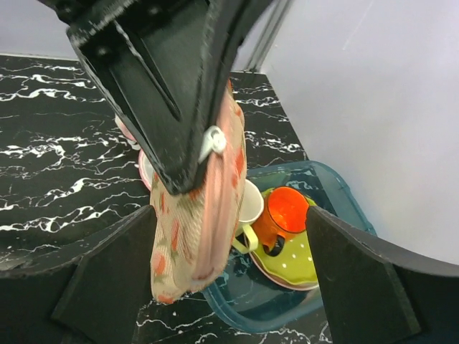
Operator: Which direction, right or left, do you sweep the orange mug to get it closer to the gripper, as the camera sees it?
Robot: left
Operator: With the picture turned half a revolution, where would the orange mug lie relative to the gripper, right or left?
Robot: left
